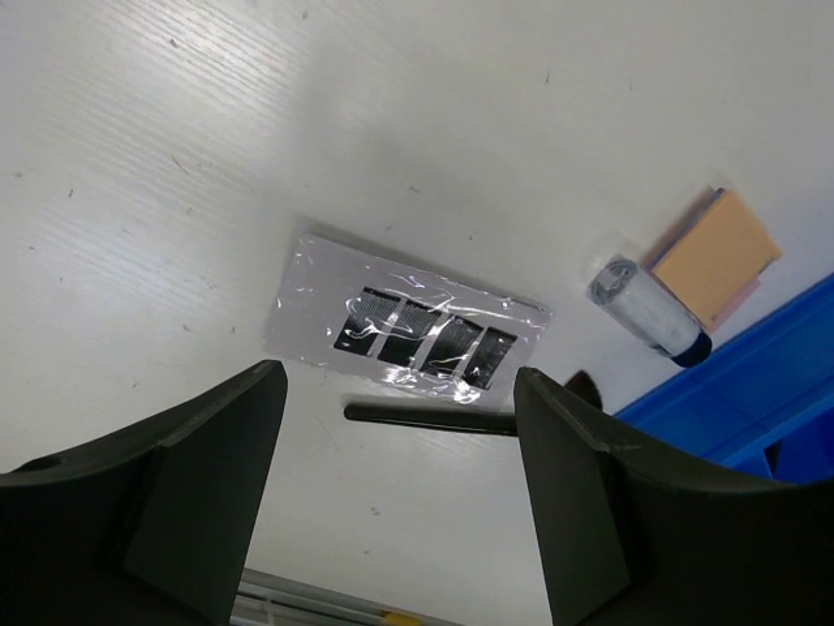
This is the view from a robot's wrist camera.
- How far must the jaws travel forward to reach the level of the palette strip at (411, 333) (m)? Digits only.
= 0.117
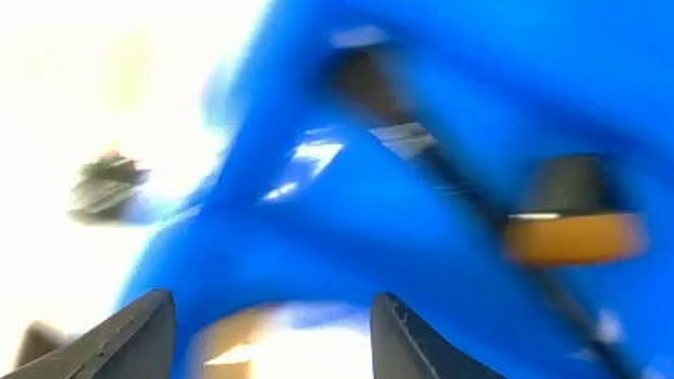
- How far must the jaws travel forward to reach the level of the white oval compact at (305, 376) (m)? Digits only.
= 0.026
